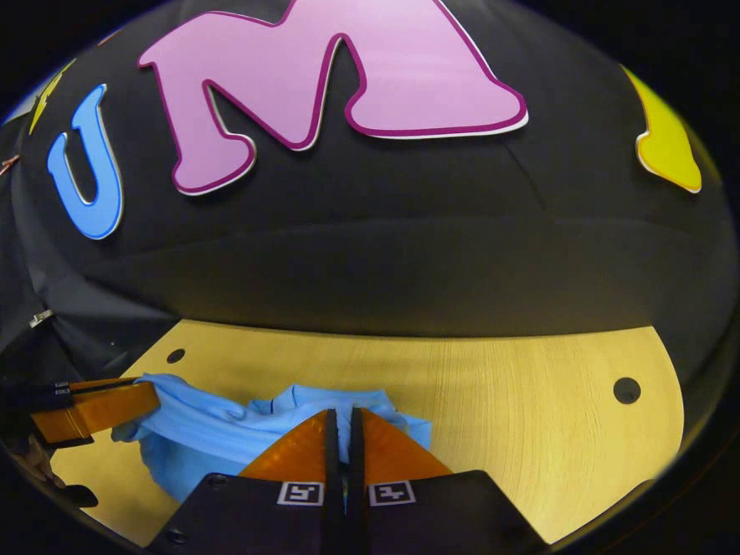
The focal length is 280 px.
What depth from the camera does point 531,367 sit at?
0.30m

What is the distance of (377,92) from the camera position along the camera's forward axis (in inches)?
6.61

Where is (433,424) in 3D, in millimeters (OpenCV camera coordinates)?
(80, 194, 266)

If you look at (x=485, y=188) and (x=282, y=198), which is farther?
(x=282, y=198)

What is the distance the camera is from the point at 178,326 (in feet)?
1.90

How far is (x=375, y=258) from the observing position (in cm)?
29.1

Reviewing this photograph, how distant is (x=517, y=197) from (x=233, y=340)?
1.807ft

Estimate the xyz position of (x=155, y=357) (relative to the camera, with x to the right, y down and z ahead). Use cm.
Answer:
(-51.4, 21.6, 46.5)

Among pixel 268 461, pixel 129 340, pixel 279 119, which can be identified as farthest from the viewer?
pixel 129 340

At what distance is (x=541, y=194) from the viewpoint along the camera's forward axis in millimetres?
197

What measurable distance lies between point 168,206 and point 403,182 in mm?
299

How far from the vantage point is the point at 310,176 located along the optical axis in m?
0.23

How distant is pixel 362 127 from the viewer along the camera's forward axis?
0.19 meters

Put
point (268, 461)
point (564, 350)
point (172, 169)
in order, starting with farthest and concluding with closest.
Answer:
point (564, 350), point (172, 169), point (268, 461)

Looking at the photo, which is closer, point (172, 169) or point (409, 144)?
point (409, 144)

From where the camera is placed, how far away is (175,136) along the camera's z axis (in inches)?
7.68

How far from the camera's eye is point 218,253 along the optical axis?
0.33 meters

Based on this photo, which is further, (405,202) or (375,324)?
(375,324)

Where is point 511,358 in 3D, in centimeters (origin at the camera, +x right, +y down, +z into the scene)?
(20.3, 12.5, 32.5)

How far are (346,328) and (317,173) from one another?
0.897 feet

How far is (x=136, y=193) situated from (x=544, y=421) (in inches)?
24.77

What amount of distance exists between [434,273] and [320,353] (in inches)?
9.64
